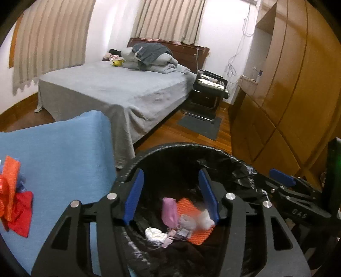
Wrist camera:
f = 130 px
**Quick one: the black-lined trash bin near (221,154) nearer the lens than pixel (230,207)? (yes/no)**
No.

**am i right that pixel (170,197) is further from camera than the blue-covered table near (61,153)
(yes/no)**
Yes.

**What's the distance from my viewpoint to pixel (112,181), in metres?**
The depth is 0.257 m.

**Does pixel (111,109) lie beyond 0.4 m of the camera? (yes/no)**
Yes.

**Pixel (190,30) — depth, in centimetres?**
Maybe 175.6 cm.

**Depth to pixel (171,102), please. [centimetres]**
It's 128.0 cm away.

